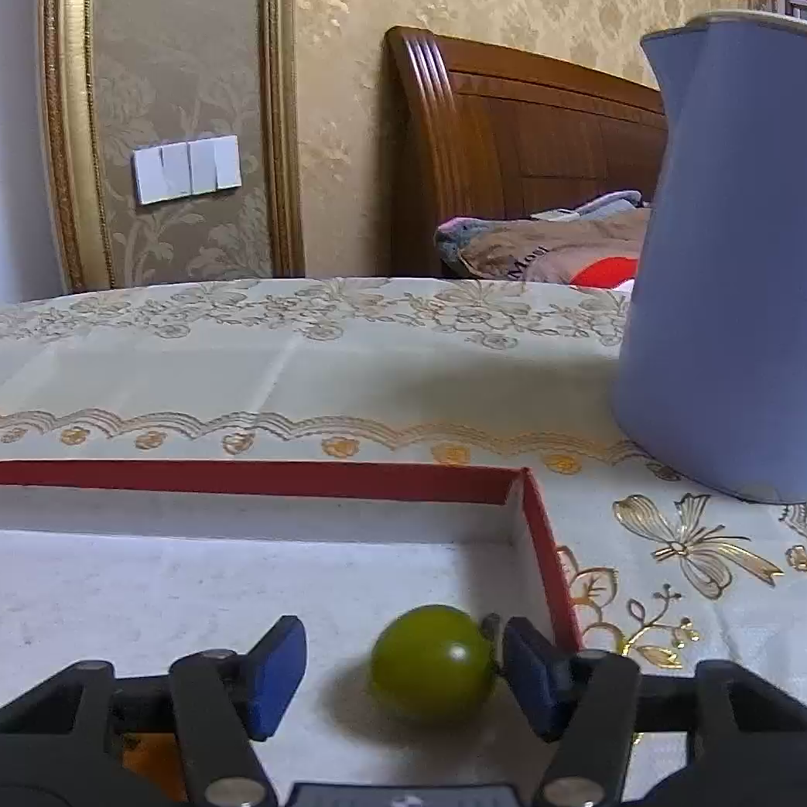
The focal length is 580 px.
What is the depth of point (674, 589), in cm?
20.0
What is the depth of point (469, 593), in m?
0.20
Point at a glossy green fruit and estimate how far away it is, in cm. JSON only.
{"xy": [433, 665], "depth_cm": 14.3}
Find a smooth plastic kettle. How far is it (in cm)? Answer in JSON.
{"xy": [770, 268], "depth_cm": 20.1}
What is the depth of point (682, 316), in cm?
24.2
